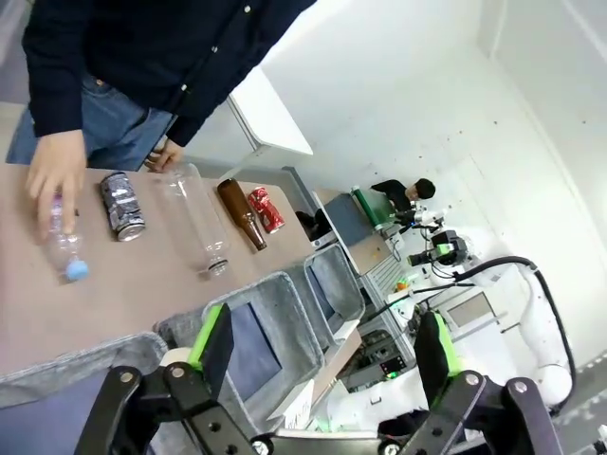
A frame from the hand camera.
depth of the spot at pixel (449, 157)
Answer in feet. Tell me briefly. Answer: Maybe 9.9 feet.
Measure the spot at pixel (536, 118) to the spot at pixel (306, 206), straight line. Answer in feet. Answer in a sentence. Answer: The distance is about 8.2 feet.
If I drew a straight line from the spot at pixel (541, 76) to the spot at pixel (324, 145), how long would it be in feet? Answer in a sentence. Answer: The distance is about 7.6 feet.
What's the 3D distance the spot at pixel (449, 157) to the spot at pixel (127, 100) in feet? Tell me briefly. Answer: Roughly 9.9 feet.
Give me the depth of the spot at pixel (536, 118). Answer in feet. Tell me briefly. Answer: 8.5 feet, roughly.
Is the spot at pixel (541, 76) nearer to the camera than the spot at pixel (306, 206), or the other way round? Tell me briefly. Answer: The spot at pixel (541, 76), it seems.
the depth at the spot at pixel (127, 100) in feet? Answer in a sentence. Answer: It's about 1.8 feet away.
